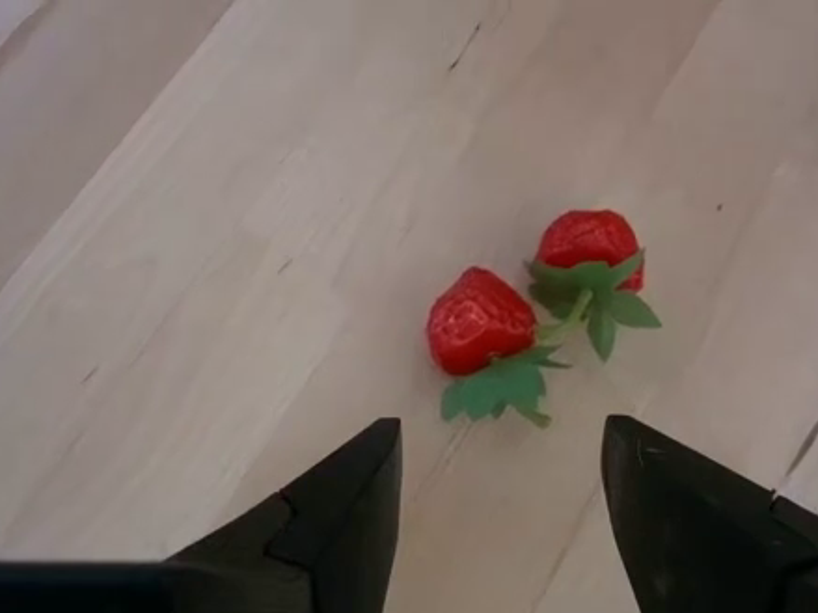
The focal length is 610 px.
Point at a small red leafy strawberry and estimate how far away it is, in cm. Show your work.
Position in the image: (483, 323)
Opposite edges: (490, 414), (500, 278)
Size in the image = sqrt((500 - 490)**2 + (414 - 278)**2) = 136 px
Real size ~ 3.8 cm
Depth = focal length * real size / size in the image = 610 * 3.8 / 136 = 17.0 cm
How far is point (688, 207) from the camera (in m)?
0.20
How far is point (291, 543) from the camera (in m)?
0.07
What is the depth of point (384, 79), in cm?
19.9
